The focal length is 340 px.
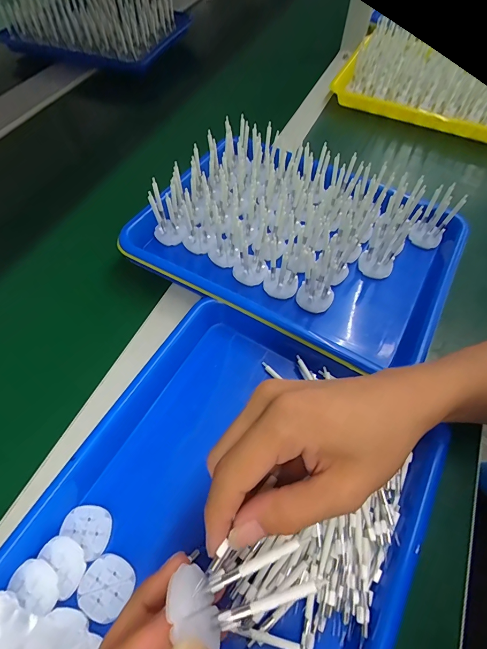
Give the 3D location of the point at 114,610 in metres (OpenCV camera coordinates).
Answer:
(-0.087, 0.193, 0.232)

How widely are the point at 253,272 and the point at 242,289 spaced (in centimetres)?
2.2

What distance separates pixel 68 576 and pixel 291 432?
0.672ft

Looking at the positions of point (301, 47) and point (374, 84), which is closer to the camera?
point (374, 84)

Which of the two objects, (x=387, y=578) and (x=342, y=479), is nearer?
(x=342, y=479)

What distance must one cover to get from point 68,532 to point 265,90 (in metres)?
1.202

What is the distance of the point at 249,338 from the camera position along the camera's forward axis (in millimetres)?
342

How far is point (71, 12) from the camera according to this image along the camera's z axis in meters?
0.647

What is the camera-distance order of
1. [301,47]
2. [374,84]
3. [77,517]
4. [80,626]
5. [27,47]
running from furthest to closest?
[301,47] > [27,47] > [374,84] > [77,517] > [80,626]

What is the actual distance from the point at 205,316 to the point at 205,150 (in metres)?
0.224

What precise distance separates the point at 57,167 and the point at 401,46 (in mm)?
673

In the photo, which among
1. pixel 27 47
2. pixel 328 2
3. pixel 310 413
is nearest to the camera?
pixel 310 413

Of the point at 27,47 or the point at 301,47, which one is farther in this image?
the point at 301,47

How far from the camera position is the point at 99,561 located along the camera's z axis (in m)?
0.248

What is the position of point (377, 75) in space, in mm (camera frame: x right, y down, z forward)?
(236, -439, 605)

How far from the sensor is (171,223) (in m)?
0.390

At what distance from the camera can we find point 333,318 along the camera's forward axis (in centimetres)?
35.1

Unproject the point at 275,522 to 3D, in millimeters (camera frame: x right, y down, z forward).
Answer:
(16, 95, 165)

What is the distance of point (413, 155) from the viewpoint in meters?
0.539

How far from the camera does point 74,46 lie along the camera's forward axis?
662 mm

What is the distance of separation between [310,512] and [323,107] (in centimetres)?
64.7

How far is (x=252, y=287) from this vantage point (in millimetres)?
371

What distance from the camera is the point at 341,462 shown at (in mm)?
165
